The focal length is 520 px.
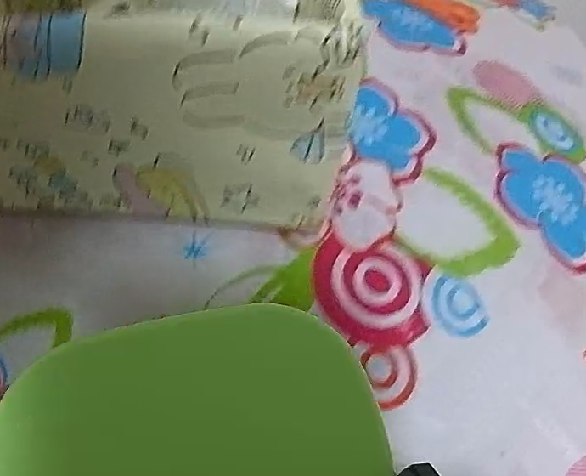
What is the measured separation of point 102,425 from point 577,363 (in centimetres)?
19.9

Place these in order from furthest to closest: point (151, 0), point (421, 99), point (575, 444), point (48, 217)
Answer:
point (421, 99) → point (151, 0) → point (48, 217) → point (575, 444)

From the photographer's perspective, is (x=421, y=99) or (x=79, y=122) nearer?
(x=79, y=122)

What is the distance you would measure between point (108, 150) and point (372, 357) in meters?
0.12

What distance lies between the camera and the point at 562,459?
0.18m

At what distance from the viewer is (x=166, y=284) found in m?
0.20

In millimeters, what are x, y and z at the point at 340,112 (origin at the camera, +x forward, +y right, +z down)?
(167, 16, -41)

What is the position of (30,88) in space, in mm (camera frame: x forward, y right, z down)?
(150, -81, -51)

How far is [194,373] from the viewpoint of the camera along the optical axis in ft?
0.36

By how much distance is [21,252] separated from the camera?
199mm

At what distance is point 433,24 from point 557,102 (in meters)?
0.10

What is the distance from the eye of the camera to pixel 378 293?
0.21 metres

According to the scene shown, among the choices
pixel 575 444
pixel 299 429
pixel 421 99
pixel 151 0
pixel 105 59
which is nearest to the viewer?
pixel 299 429

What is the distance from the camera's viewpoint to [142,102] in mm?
159

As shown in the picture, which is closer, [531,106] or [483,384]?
[483,384]

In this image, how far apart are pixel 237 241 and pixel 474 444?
124 millimetres

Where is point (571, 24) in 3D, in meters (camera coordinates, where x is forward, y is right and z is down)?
(0.589, 0.380, -0.294)

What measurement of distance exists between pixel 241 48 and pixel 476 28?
29.5cm

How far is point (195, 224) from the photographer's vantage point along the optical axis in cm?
21.8

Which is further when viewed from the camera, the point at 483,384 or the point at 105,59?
the point at 483,384

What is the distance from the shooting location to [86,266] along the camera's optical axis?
0.20 m

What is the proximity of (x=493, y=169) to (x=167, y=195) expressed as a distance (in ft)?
0.57

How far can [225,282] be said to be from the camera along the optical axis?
8.00 inches
